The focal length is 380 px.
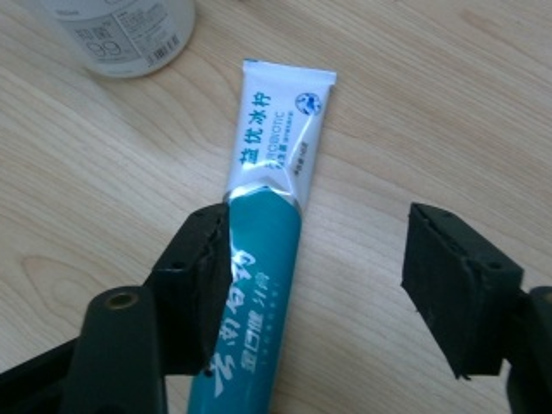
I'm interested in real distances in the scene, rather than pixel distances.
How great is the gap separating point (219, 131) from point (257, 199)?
0.161 ft

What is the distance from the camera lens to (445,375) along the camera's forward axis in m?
0.155

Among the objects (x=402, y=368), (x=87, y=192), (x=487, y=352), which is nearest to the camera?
(x=487, y=352)

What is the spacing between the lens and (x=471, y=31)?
0.192m

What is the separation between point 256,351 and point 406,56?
0.160 metres

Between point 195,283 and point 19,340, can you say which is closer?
point 195,283

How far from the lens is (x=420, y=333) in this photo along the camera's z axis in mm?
159

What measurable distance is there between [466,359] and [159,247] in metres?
0.137

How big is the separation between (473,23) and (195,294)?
0.673 feet

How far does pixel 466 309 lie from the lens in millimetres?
70

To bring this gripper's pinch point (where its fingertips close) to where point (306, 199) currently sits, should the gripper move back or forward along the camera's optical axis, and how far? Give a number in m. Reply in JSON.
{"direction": "forward", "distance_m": 0.057}

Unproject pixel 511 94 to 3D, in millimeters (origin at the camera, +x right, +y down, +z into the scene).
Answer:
(118, -57, 183)

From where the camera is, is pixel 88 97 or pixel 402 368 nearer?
pixel 402 368

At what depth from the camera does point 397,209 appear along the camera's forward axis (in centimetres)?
17.3

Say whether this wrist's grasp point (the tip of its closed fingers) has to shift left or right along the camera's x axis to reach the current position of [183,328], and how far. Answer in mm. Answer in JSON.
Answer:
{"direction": "left", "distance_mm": 30}

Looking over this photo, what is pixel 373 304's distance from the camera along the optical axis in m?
0.163

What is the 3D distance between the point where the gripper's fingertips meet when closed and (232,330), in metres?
0.058

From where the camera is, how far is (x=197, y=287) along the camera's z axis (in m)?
0.072

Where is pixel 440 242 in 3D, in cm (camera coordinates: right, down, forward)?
(3.5, 0.8, 8.0)

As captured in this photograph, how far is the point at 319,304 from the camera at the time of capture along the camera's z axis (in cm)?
16.5

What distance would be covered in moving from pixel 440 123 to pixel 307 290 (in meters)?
0.104

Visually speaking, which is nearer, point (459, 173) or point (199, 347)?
point (199, 347)

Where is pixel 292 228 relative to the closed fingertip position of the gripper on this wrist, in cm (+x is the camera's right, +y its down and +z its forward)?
(-0.5, 0.3, 4.5)

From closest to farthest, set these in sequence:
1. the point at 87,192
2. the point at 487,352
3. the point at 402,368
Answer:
the point at 487,352 < the point at 402,368 < the point at 87,192

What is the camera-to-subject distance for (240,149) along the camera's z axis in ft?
0.545

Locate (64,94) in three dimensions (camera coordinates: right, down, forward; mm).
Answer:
(-109, -58, 196)
